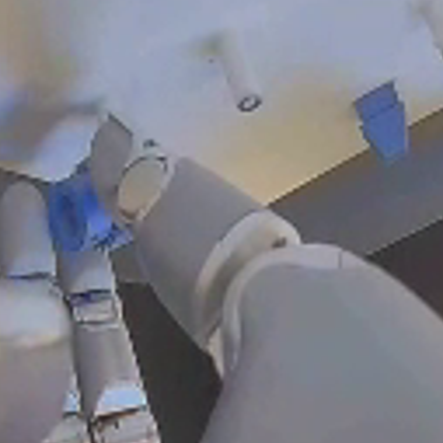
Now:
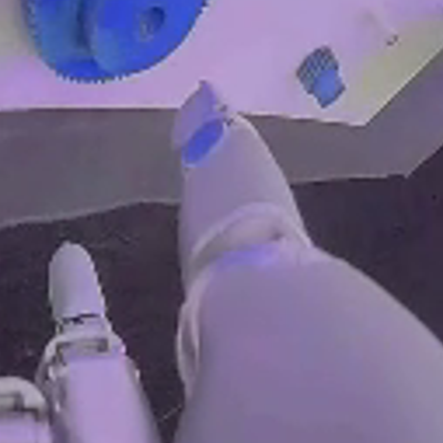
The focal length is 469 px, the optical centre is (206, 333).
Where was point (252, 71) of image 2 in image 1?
out of view
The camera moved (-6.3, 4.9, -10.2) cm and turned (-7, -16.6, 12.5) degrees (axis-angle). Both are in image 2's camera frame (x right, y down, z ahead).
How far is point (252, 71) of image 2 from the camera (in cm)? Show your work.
Same point in image 1: out of view, so can't triangulate
Depth by eye ≈ 21.7 cm
